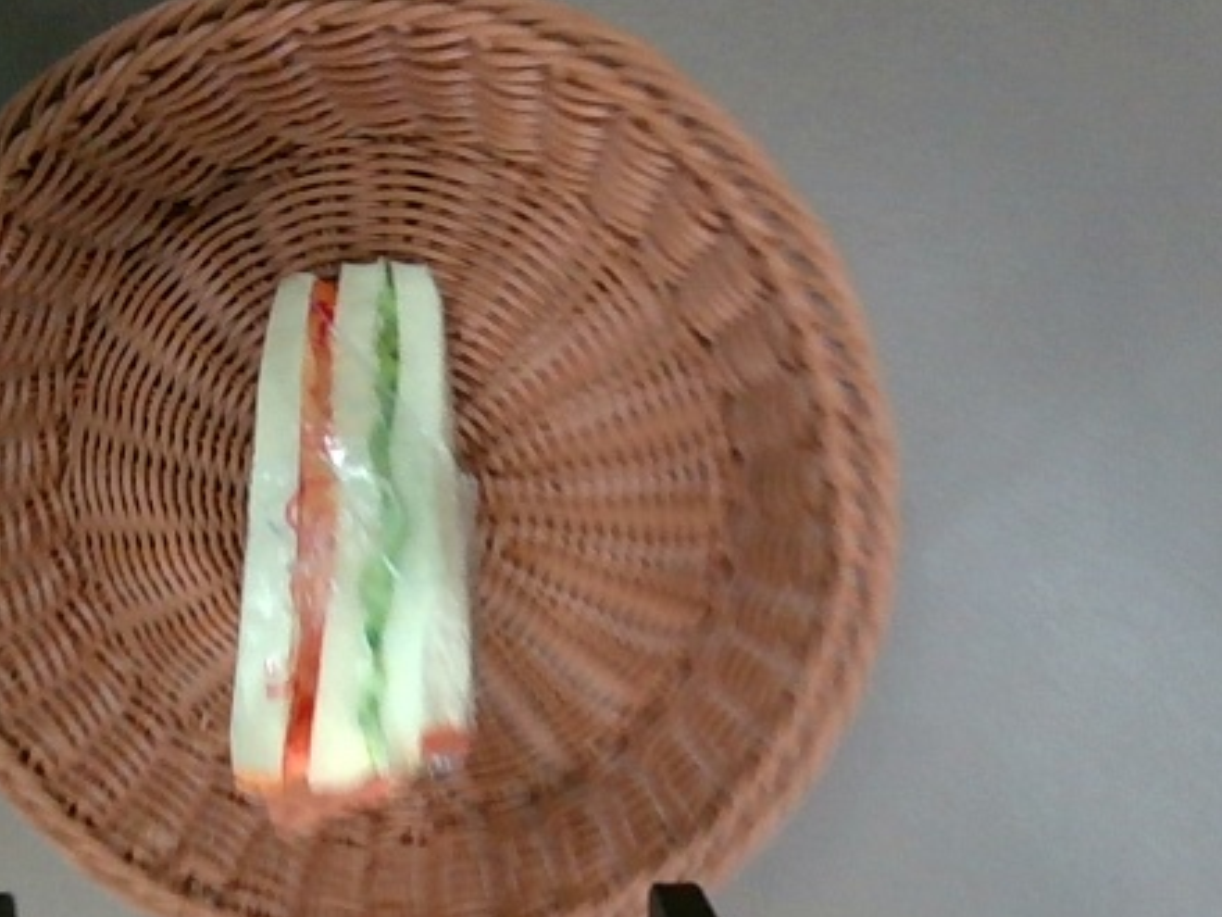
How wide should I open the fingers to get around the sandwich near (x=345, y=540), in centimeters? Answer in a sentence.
The width of the sandwich near (x=345, y=540) is 5.6cm.
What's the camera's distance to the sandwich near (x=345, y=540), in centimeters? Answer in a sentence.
The sandwich near (x=345, y=540) is at a depth of 26.4cm.
